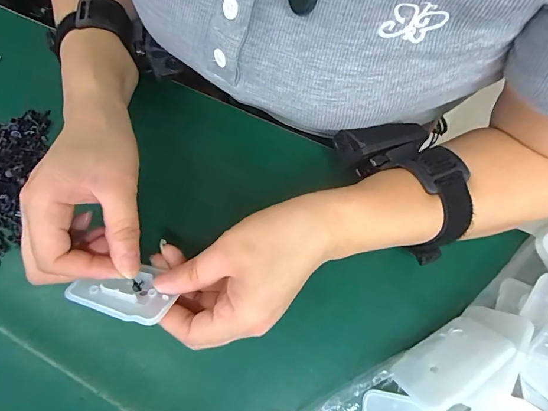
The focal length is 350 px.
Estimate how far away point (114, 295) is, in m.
0.215
